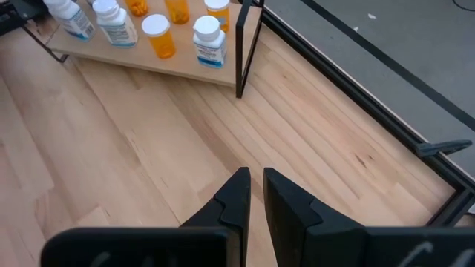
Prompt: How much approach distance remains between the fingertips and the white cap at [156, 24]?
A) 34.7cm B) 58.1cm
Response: A) 34.7cm

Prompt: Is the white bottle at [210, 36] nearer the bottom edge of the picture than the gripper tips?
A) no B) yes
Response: A) no

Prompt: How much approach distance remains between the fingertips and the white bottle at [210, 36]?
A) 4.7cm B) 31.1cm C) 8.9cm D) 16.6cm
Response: B) 31.1cm

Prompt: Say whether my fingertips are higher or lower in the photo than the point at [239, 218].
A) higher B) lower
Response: A) higher

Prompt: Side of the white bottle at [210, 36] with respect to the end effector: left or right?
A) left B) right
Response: A) left

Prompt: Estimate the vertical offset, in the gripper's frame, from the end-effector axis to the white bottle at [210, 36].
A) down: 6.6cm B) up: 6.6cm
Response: B) up: 6.6cm

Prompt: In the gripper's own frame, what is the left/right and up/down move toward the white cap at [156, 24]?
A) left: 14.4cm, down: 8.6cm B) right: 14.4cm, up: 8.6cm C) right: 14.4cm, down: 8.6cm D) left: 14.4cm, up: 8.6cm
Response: D) left: 14.4cm, up: 8.6cm

